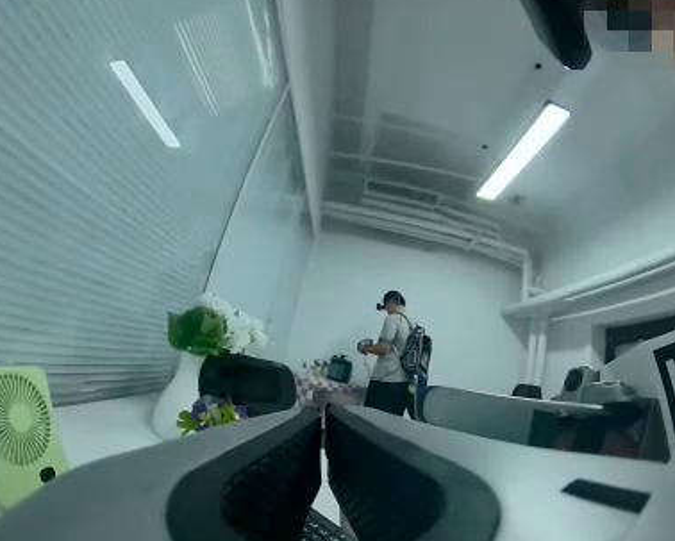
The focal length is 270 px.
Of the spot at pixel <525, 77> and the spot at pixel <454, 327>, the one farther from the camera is the spot at pixel <454, 327>.
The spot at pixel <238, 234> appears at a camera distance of 1.14 m.
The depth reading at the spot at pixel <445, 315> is 3.25 m.
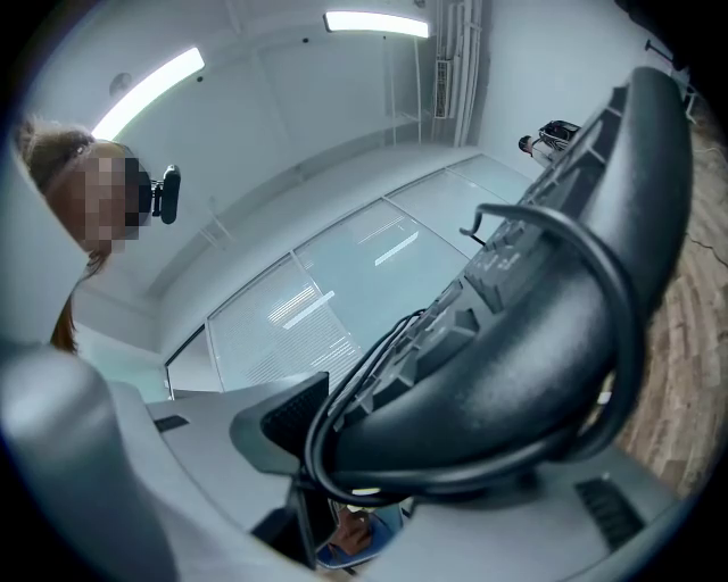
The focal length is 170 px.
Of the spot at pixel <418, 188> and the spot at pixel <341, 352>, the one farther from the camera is the spot at pixel <418, 188>.
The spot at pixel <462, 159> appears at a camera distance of 1.56 m.
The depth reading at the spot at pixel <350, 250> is 0.93 m.
